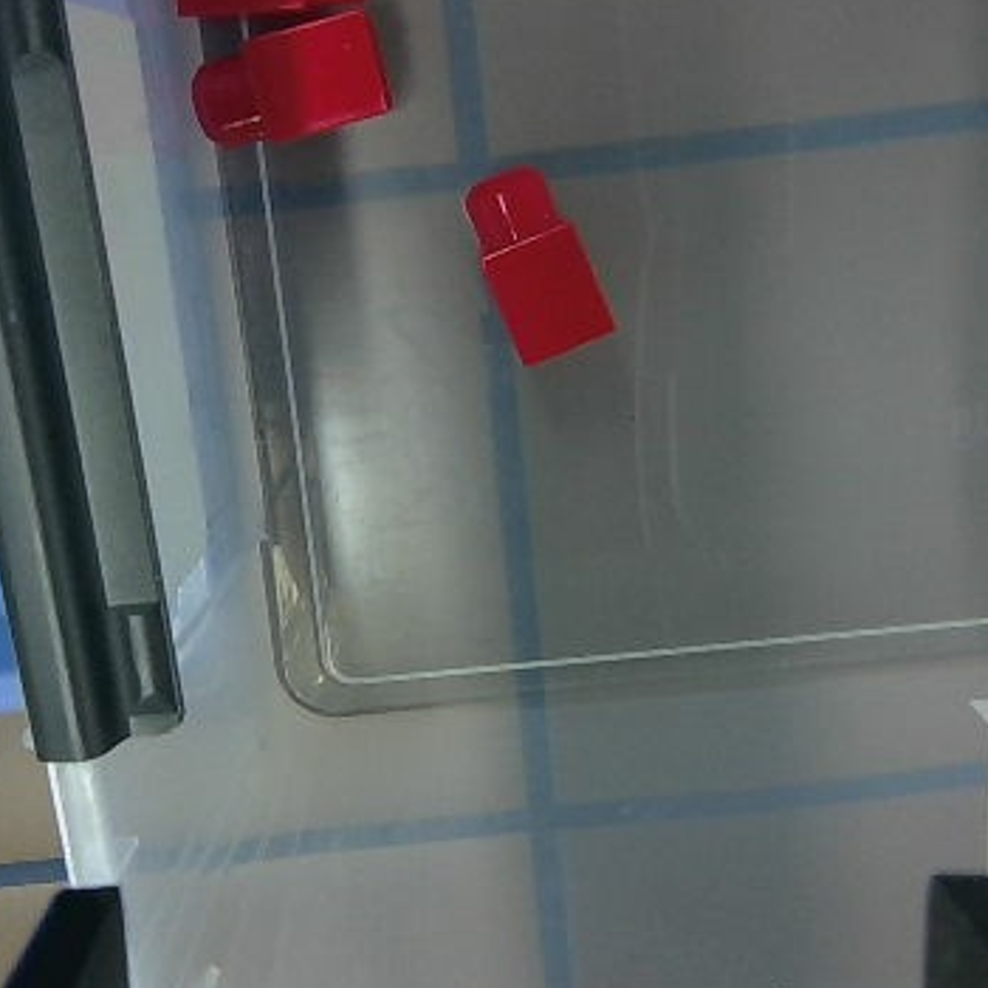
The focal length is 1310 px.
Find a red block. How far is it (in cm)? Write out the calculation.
Location: (537, 266)
Opposite edges: (501, 177), (569, 347)
Span in pixels = √((569 - 501)² + (347 - 177)²) = 183 px
Real span ≈ 5.7 cm
Distance = focal length × real span / span in pixels = 1310 × 5.7 / 183 = 40.8 cm
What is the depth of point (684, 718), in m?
0.48
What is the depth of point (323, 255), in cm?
43.7
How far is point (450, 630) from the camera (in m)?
0.47
